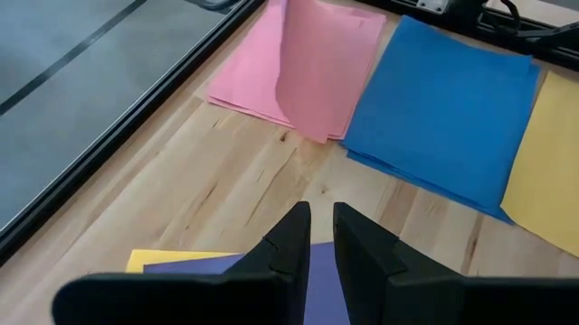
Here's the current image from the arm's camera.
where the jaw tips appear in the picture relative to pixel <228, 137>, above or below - below
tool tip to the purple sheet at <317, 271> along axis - 7.4 in
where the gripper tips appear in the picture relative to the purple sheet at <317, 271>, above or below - above
